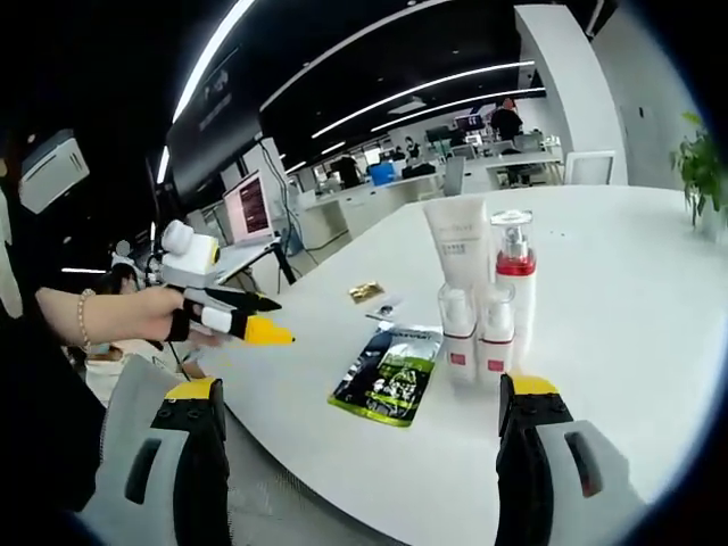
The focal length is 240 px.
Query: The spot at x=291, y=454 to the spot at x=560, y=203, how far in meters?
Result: Around 0.930 m, point to point.
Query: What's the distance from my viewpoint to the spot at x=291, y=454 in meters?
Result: 0.210 m, roughly.
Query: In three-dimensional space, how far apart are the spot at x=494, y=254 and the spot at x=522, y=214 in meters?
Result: About 0.046 m, straight-line.
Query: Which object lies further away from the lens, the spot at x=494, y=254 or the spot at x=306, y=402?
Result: My answer is the spot at x=306, y=402.
